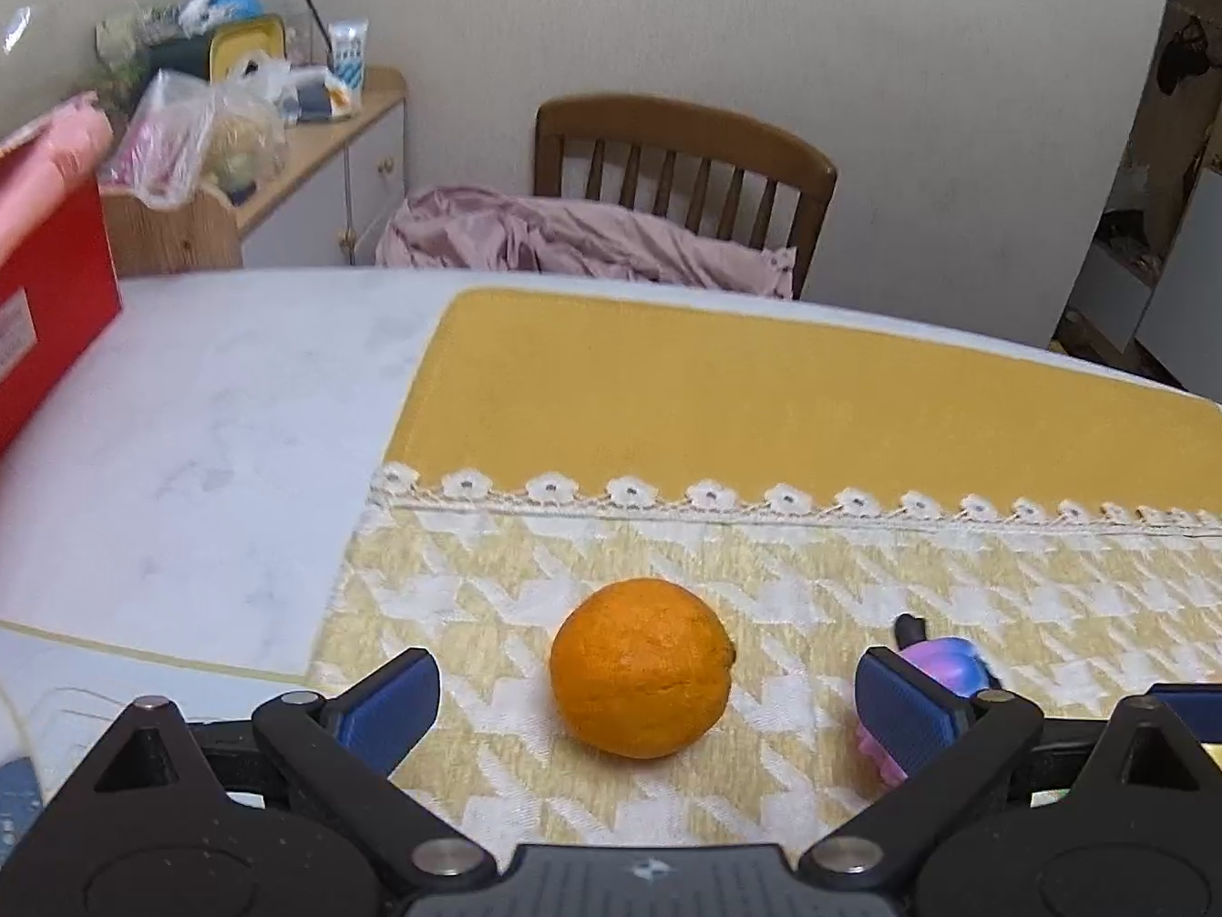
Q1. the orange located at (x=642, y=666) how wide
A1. 5 centimetres

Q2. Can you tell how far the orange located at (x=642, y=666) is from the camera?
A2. 18 centimetres

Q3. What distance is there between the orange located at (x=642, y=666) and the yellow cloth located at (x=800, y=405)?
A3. 22 centimetres

